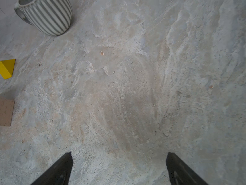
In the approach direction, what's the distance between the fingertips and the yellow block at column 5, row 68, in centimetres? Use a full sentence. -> Along the gripper's pointing direction, the yellow block at column 5, row 68 lies ahead of the fingertips by 22.8 cm.
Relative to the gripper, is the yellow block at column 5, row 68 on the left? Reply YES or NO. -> YES
